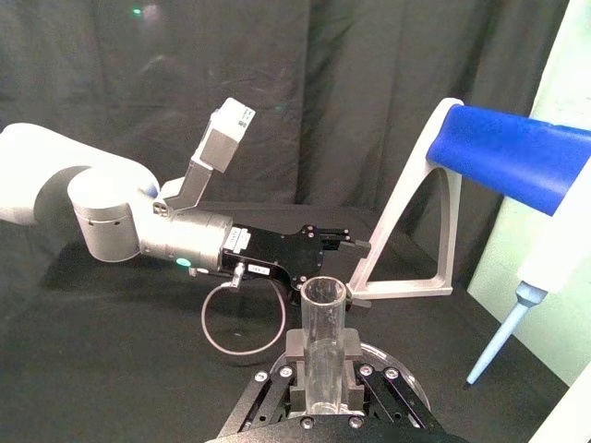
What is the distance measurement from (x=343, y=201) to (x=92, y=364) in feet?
2.122

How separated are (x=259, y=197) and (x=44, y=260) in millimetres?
503

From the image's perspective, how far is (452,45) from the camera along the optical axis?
2.410 ft

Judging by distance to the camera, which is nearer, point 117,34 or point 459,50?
point 117,34

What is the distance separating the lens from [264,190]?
0.838 metres

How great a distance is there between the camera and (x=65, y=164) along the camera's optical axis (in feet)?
1.187

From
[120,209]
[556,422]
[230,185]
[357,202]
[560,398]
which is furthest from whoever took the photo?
[357,202]

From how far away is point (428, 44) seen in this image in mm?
731

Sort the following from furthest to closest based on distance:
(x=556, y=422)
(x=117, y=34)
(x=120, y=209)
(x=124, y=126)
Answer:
(x=124, y=126) > (x=117, y=34) > (x=120, y=209) > (x=556, y=422)

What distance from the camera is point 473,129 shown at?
1.260ft

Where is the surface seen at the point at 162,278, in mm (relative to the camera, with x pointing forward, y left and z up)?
(503, 183, -78)

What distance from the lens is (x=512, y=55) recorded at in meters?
0.744

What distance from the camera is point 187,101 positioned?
2.382ft

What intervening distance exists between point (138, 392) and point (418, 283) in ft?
1.337

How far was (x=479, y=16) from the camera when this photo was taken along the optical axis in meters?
0.712

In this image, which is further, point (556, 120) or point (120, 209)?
point (556, 120)

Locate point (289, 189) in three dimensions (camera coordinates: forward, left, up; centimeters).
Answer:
(84.4, 1.2, 7.6)

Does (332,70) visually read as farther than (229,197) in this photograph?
No

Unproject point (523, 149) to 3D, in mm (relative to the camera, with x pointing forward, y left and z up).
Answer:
(322, -204, 65)

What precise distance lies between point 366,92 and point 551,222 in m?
0.582

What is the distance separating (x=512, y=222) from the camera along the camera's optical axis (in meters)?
0.857

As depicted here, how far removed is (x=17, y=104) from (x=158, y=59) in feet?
0.941

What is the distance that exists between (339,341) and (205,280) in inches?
15.95
